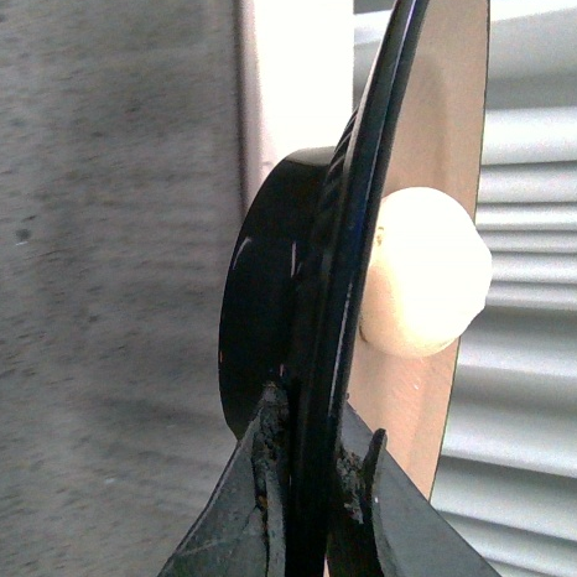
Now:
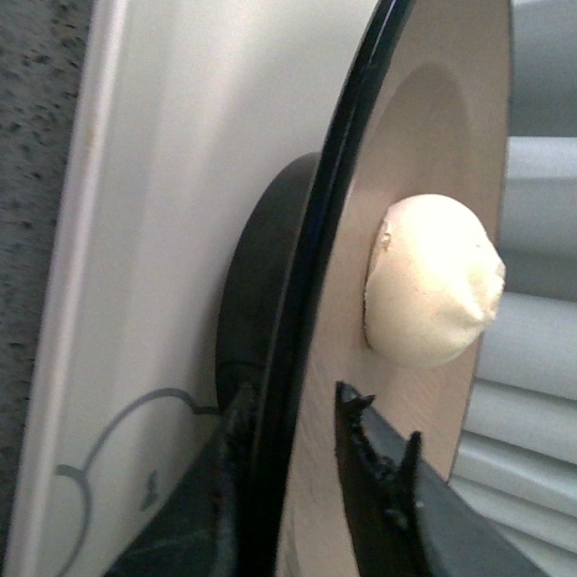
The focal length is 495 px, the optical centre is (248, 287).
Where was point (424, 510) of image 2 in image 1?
on the gripper
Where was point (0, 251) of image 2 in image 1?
[228, 110]
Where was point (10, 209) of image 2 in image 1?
[228, 95]
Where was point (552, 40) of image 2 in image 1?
out of view
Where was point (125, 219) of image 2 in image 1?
[252, 95]
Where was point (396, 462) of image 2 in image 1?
on the gripper
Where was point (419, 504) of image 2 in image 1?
on the gripper
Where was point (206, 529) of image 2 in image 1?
on the gripper
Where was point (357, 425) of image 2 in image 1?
on the gripper
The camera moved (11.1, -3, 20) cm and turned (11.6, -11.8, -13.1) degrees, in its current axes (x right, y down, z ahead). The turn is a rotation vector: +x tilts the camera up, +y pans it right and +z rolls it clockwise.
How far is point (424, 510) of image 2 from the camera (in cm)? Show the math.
In image 1: it moves with the camera, so can't triangulate
Depth ≈ 6.5 cm
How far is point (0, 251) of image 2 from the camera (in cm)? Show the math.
In image 1: (228, 110)
Lens distortion: small
Corrected for the turn = (228, 110) rotated by (-11.6, 11.8, 13.1) degrees = (357, 225)
Disparity in x = 357 − 0 = 357 px
Pixels from centre = 357 − 248 = 109 px
Depth = (focal length × move right − pixels from centre × move ahead) / disparity = (495 × 11.1 − 109 × 20) / 357 = (5494.5 − 2180) / 357 = 3314.5 / 357 = 9.3 cm
